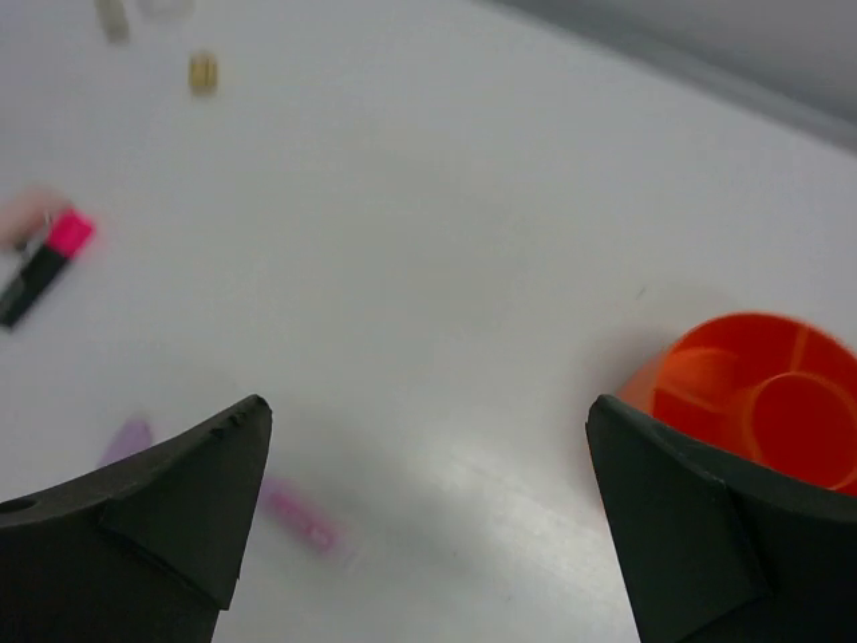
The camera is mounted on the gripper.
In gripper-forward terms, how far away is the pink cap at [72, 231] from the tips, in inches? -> 10.1 inches
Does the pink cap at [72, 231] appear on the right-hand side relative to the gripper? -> no
